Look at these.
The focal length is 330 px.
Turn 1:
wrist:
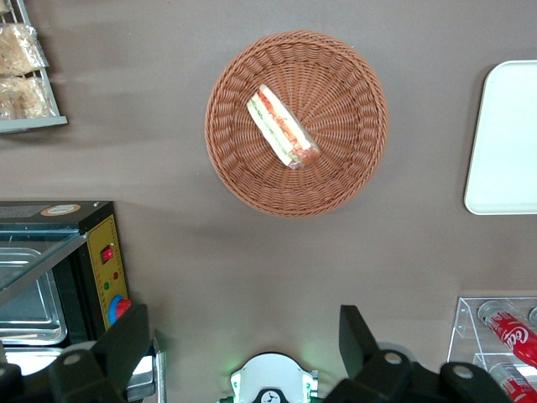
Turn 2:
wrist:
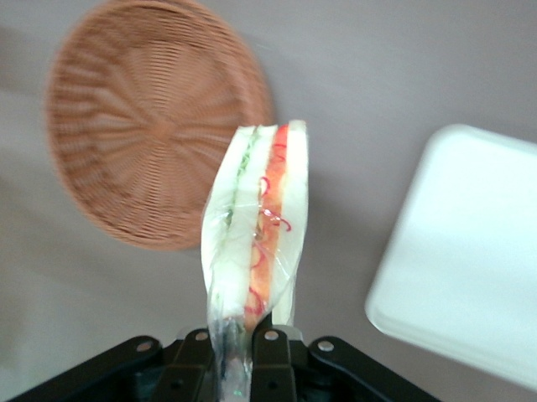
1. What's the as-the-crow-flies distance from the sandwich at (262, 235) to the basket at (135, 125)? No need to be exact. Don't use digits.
Thirty-five centimetres
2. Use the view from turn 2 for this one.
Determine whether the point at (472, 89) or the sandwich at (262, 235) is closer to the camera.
The sandwich at (262, 235)
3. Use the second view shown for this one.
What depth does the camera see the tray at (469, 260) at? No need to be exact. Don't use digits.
Thirty-nine centimetres
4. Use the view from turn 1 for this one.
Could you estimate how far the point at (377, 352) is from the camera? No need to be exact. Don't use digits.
Eleven centimetres
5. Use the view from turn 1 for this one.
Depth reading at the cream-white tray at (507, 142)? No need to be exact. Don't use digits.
Fifty-seven centimetres
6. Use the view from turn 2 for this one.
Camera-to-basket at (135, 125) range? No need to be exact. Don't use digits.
Forty-three centimetres
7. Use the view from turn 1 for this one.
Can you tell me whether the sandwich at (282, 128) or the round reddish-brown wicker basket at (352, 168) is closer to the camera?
The sandwich
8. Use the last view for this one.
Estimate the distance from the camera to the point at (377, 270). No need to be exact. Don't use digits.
Forty-one centimetres
